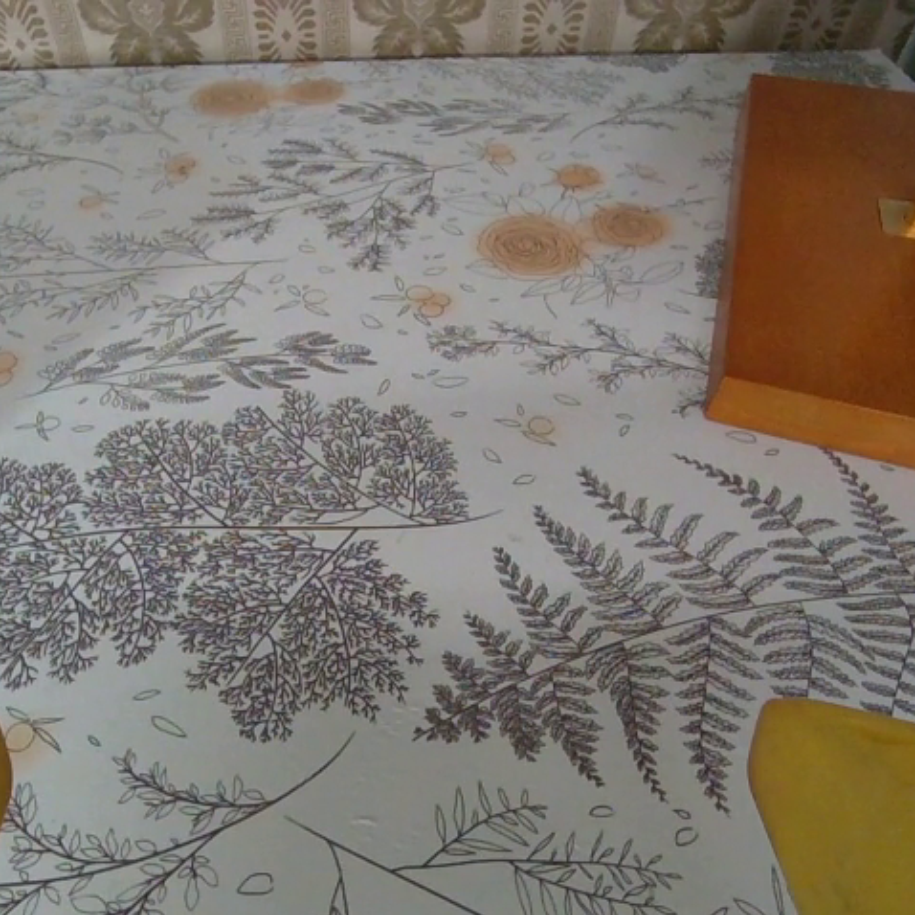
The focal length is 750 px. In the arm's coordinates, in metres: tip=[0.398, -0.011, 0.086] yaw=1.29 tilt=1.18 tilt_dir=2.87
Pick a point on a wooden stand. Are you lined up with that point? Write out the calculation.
Wooden stand: pixel (854, 268)
Where the gripper would land if it went straight down: (385, 884)
Offset right in the picture ≈ 0.162 m
Offset up in the picture ≈ 0.175 m
Picture right, in the arm's axes = (cos(yaw), sin(yaw)) = (cos(1.29), sin(1.29)) = (0.277, 0.961)
Picture up, in the arm's axes = (-sin(yaw), cos(yaw)) = (-0.961, 0.277)
Move = offset right * picture right + offset up * picture up = 0.162 * (0.277, 0.961) + 0.175 * (-0.961, 0.277) = (-0.123, 0.204) m
Target = tip + move = (0.398, -0.011) + (-0.123, 0.204) = (0.275, 0.193) m
Length of the move = sqrt((-0.123)^2 + 0.204^2) = 0.238 m
Lined up (within 0.02 m)? 0.238 >= 0.02, so no
